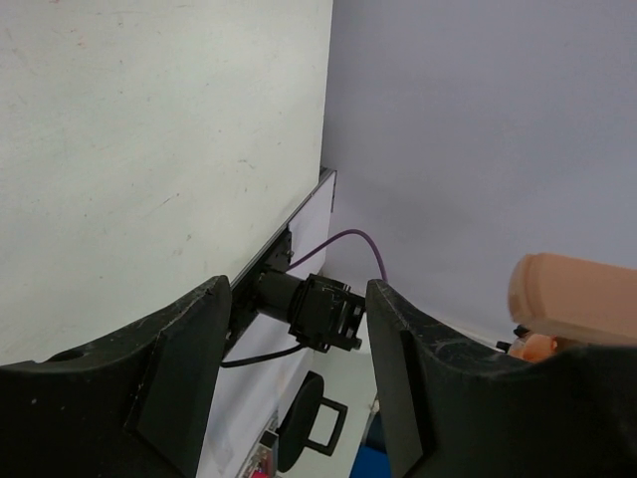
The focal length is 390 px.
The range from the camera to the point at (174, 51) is 10.7 inches.
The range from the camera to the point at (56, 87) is 8.0 inches.
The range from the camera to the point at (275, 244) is 21.7 inches.
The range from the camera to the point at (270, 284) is 20.0 inches.
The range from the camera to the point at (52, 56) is 7.7 inches.
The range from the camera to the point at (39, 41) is 7.4 inches.
